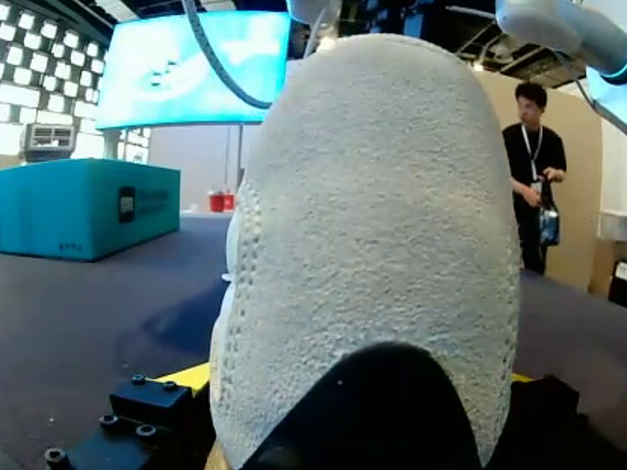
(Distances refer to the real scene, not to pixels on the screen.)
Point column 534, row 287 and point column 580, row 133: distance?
Roughly 266.1 centimetres.
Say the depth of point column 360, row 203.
Roughly 6.4 centimetres.
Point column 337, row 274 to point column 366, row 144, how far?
Roughly 2.9 centimetres.
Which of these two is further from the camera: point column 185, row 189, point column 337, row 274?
Point column 185, row 189.
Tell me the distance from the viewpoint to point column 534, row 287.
Roughly 31.7 centimetres.
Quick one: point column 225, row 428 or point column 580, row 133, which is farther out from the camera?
Point column 580, row 133.
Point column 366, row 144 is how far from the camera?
Roughly 6.7 centimetres.
